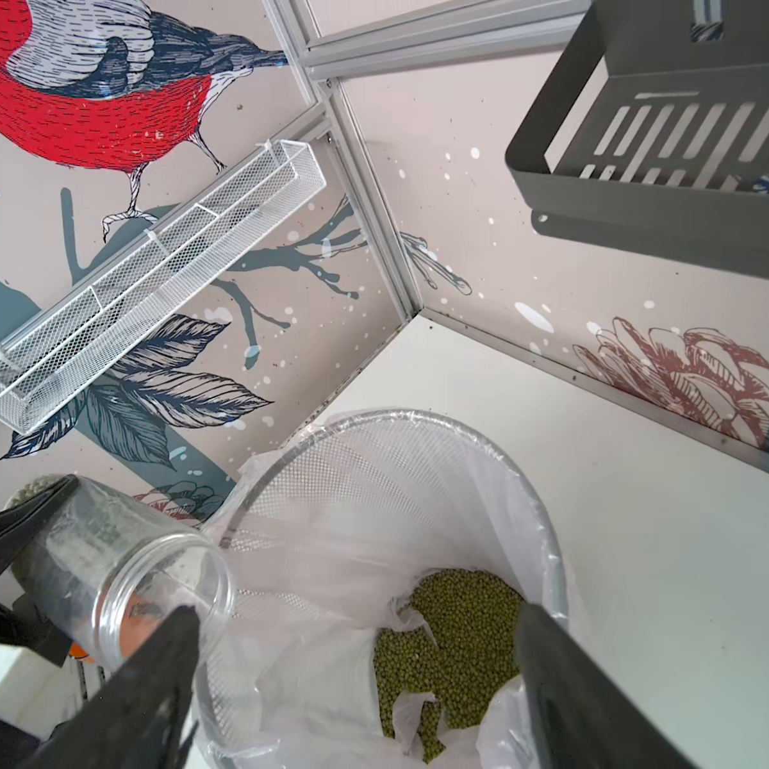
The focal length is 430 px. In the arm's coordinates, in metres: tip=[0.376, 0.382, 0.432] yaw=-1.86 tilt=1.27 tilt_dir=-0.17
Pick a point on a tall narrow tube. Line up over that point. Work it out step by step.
Tall narrow tube: pixel (129, 567)
Where the gripper would land: (480, 742)
Error right in the picture ≈ -0.139 m
Error up in the picture ≈ 0.056 m
Picture right, in the arm's axes = (cos(yaw), sin(yaw)) = (cos(-1.86), sin(-1.86)) = (-0.285, -0.958)
Picture up, in the arm's axes = (-sin(yaw), cos(yaw)) = (0.958, -0.285)
Move = error right · picture right + error up · picture up = -0.139 · (-0.285, -0.958) + 0.056 · (0.958, -0.285) = (0.093, 0.117) m
Goal = tip + move = (0.376, 0.382) + (0.093, 0.117) = (0.469, 0.499) m
Distance to move = √(0.093² + 0.117²) = 0.149 m
Lined up to begin with (within 0.02 m)? 0.149 ≥ 0.02, so no
